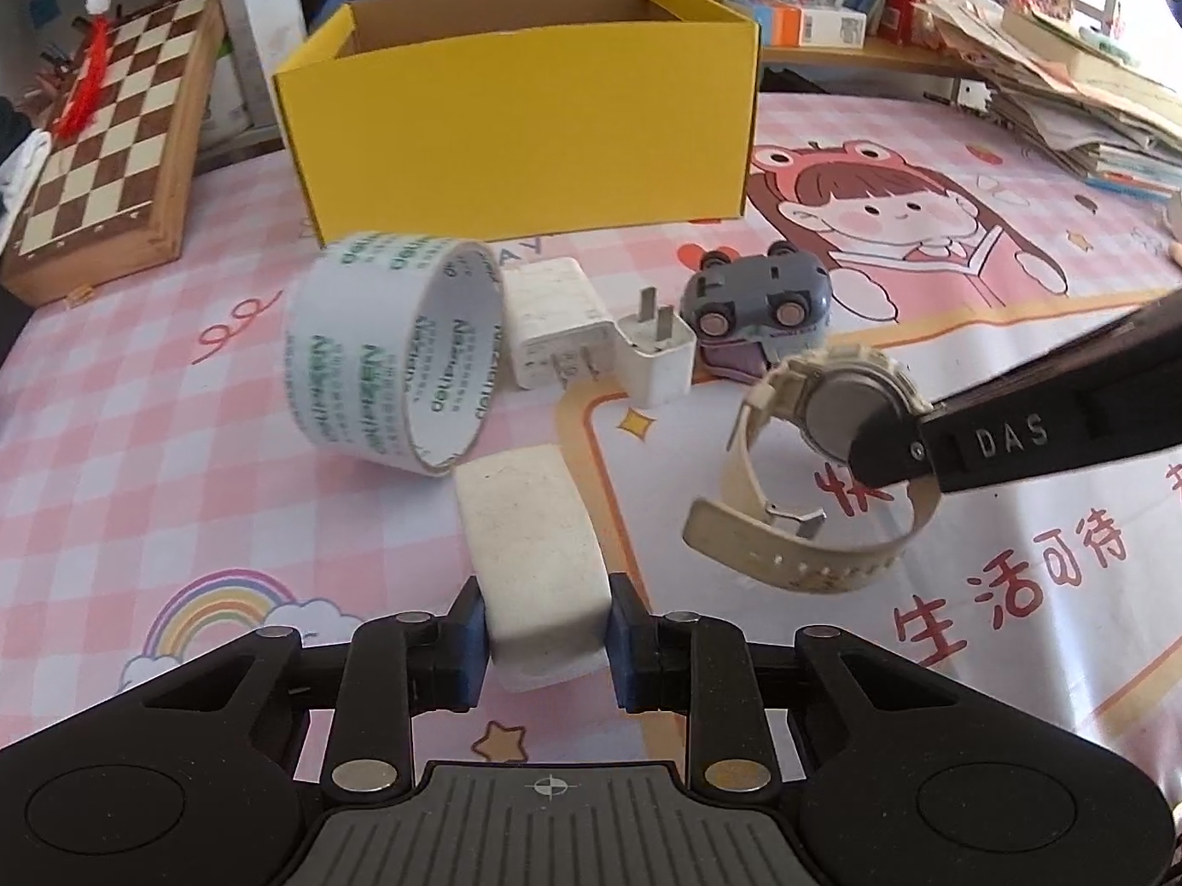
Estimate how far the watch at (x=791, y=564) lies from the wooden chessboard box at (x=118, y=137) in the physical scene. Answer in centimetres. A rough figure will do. about 49 centimetres
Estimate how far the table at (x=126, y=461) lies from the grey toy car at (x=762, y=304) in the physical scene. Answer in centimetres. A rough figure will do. about 29 centimetres
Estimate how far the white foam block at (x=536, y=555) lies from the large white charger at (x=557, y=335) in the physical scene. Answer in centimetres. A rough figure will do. about 13 centimetres
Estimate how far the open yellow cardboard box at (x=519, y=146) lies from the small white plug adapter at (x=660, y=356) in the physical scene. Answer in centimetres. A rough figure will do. about 14 centimetres
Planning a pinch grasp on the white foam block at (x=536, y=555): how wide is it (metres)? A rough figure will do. about 0.03 metres
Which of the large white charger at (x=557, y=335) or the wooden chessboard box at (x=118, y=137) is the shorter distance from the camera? the large white charger
